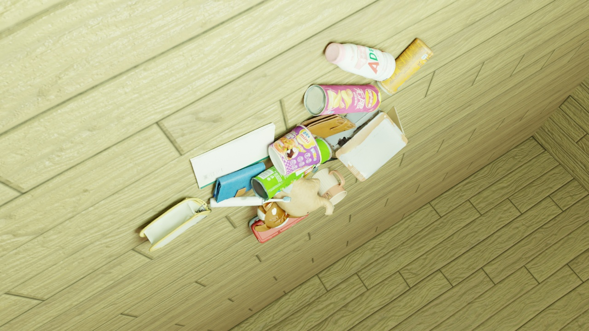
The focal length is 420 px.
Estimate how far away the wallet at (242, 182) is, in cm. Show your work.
Endpoints: (214, 189), (264, 170)
Actual span ~ 14.2 cm
Apparent span = sqrt((264 - 214)**2 + (189 - 170)**2) = 53 px
Distance = focal length * actual span / apparent span = 420 * 14.2 / 53 = 112.5 cm
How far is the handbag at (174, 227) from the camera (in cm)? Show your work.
Endpoints: (148, 240), (204, 201)
Actual span ~ 17.7 cm
Apparent span = sqrt((204 - 148)**2 + (240 - 201)**2) = 68 px
Distance = focal length * actual span / apparent span = 420 * 17.7 / 68 = 109.3 cm
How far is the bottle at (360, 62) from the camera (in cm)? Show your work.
Endpoints: (325, 49), (394, 71)
Actual span ~ 15.8 cm
Apparent span = sqrt((394 - 325)**2 + (71 - 49)**2) = 72 px
Distance = focal length * actual span / apparent span = 420 * 15.8 / 72 = 92.2 cm
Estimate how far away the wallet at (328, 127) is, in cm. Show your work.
Endpoints: (301, 123), (355, 126)
Actual span ~ 14.2 cm
Apparent span = sqrt((355 - 301)**2 + (126 - 123)**2) = 54 px
Distance = focal length * actual span / apparent span = 420 * 14.2 / 54 = 110.4 cm
